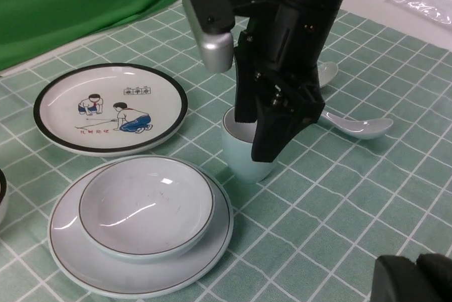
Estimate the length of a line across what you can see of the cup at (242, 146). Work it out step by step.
Real span ≈ 8.9 cm
Opposite edges: (224, 114), (262, 179)
Span in pixels = √((262 - 224)² + (179 - 114)²) = 75 px
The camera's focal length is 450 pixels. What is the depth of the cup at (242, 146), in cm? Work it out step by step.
Depth = focal length · real span / span in pixels = 450 · 8.9 / 75 = 53.4 cm
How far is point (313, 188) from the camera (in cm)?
53.0
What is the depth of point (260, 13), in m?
0.346
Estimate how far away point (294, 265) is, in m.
0.452
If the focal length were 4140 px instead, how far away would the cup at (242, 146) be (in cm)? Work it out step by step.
Depth = focal length · real span / span in pixels = 4140 · 8.9 / 75 = 491.3 cm
